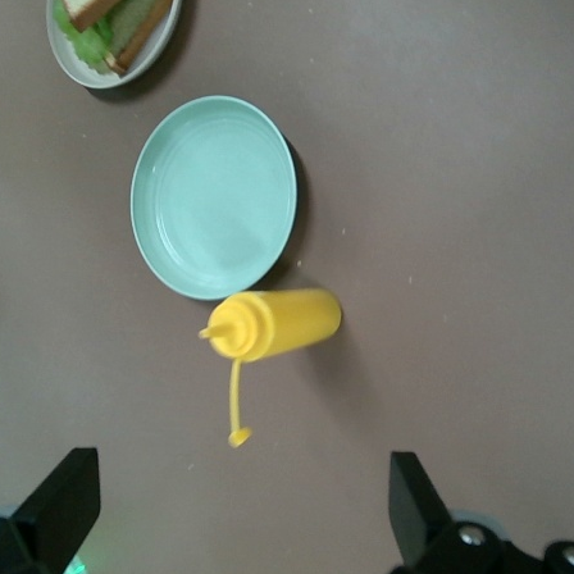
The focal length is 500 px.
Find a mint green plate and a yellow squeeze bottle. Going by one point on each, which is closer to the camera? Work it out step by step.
Mint green plate: at (214, 195), depth ≈ 50.8 cm
Yellow squeeze bottle: at (254, 327), depth ≈ 32.6 cm
Depths: 32.6 < 50.8
Closer to the camera: yellow squeeze bottle
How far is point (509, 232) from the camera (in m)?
0.387
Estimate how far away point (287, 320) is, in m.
0.356
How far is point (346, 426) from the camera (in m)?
0.453
